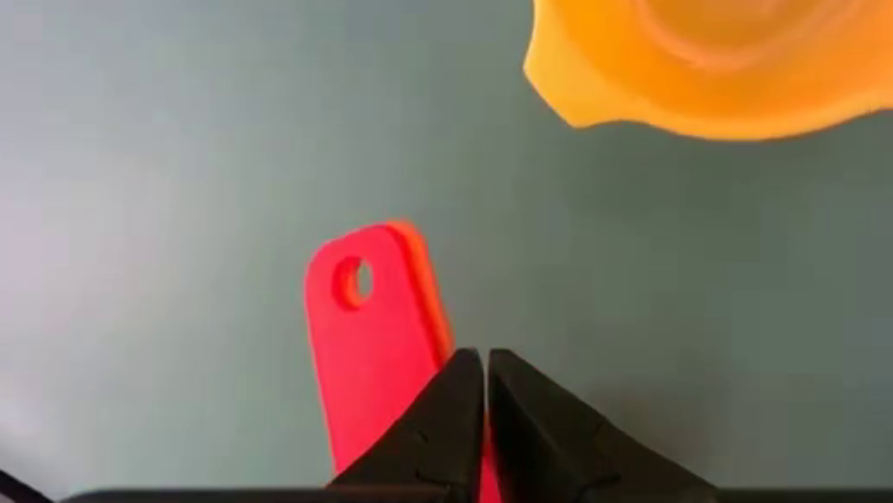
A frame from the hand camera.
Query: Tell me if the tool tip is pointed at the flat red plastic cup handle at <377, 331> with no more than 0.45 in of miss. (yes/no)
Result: No.
